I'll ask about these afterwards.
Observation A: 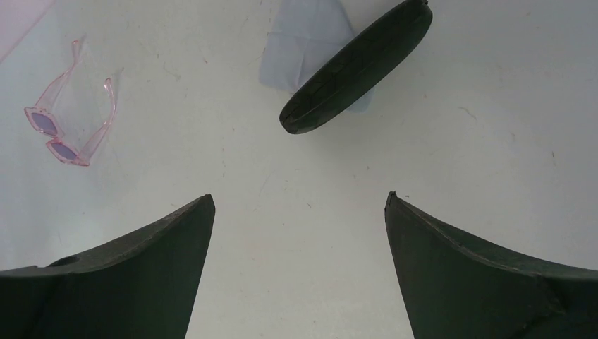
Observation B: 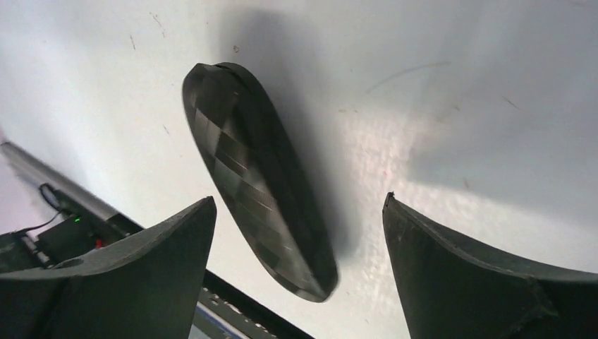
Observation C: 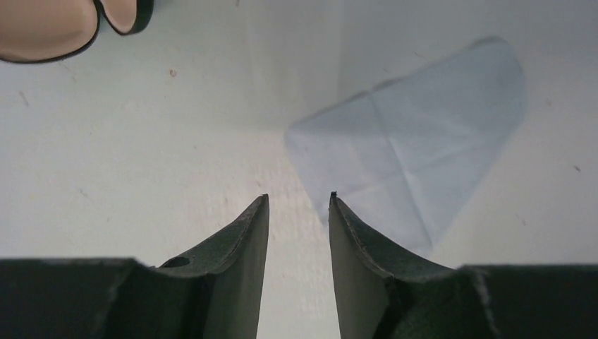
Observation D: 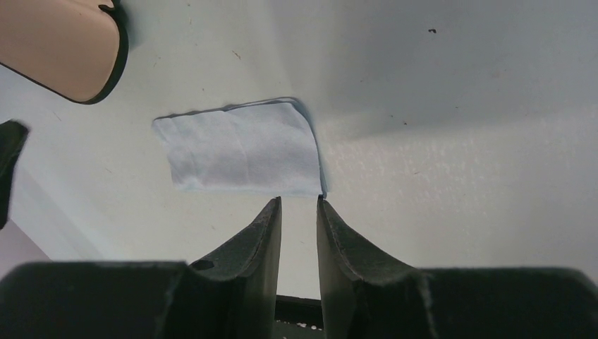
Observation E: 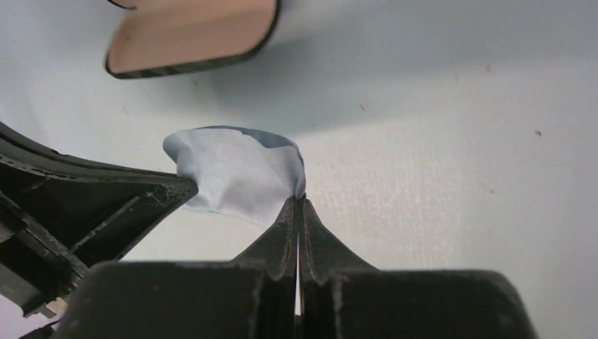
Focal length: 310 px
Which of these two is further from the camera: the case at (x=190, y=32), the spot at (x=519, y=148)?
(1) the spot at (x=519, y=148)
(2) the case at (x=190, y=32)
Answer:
2
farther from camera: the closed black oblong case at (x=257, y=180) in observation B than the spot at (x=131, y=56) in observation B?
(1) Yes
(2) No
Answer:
2
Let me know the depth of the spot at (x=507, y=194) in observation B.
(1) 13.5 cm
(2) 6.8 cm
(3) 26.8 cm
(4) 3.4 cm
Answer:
1
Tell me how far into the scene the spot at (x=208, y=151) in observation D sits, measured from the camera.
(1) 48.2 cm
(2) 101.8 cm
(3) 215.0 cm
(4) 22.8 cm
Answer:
4
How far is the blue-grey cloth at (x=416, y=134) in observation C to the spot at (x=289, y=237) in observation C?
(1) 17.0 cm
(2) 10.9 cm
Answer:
2
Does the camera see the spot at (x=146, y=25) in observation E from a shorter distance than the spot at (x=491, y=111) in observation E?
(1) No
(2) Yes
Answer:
1
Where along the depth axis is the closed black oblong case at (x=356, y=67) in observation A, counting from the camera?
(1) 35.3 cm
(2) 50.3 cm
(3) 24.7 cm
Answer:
3
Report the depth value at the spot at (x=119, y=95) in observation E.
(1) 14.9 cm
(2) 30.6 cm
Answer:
2
